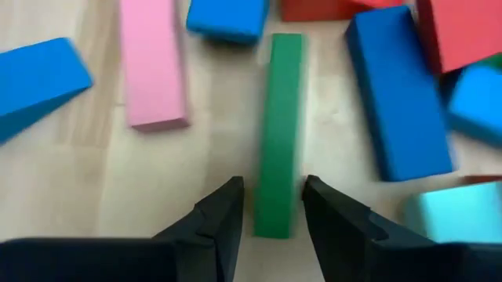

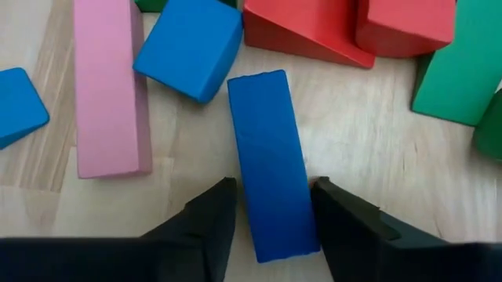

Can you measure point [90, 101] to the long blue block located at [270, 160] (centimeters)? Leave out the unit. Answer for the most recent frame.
7.4
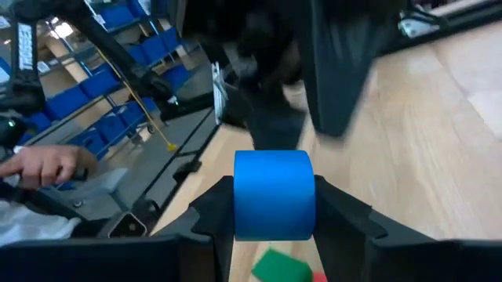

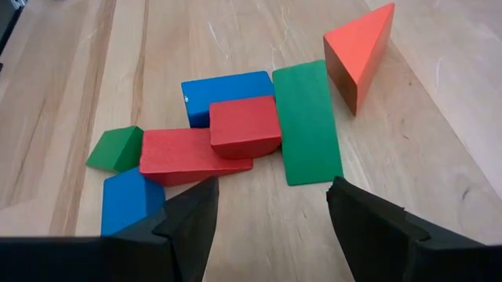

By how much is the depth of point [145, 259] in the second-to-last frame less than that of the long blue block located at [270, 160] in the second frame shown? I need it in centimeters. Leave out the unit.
6.1
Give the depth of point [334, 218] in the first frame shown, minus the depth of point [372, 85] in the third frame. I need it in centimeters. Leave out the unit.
-36.1
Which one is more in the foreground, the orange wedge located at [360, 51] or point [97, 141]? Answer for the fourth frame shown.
orange wedge located at [360, 51]
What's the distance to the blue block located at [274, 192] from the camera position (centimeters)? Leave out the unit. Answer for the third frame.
9.4
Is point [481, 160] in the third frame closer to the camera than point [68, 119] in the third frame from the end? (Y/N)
N
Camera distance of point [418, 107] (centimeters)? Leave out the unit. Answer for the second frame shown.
11.1
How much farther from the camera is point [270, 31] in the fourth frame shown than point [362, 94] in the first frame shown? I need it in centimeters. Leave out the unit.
8.8
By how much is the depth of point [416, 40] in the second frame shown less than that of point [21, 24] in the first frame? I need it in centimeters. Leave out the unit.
2.8
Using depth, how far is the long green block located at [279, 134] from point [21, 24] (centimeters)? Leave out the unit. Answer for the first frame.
14.2
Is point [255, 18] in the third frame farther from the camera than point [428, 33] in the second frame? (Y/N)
Y
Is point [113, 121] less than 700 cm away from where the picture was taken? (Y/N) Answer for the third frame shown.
Y
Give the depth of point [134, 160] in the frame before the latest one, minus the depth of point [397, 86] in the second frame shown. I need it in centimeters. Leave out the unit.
291.9
